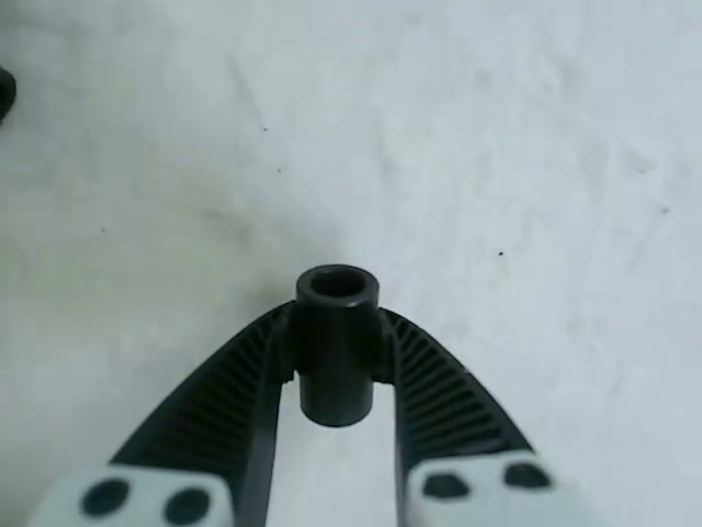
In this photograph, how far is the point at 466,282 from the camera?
6.07 inches

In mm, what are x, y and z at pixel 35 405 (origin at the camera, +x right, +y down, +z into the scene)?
(-93, 41, 143)

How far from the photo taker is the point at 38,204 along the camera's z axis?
0.133 meters

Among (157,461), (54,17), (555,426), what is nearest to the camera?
(157,461)

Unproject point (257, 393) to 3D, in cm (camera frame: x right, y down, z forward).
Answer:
(-2.0, 2.6, 9.8)

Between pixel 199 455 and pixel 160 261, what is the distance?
2.85 inches

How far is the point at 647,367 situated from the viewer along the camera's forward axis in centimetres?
16.8

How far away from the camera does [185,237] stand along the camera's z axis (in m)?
0.140

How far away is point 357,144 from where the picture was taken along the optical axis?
14.1 centimetres

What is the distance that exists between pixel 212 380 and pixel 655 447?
0.520 feet

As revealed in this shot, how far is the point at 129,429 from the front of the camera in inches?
5.89

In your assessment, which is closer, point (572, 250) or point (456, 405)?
point (456, 405)

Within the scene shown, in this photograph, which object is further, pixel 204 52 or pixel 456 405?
pixel 204 52

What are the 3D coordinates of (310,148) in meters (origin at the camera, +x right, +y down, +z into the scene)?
(-0.014, -0.033, 0.140)

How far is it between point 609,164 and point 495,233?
40mm

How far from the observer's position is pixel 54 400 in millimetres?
143

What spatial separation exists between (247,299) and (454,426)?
78 millimetres

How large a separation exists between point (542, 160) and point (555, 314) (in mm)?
49

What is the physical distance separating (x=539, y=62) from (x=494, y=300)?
7.2 cm

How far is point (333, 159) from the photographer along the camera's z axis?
141 mm

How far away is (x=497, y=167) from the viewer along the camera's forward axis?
0.148 meters

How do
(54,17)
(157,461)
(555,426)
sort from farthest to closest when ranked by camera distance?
(555,426)
(54,17)
(157,461)

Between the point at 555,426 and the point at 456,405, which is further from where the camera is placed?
the point at 555,426
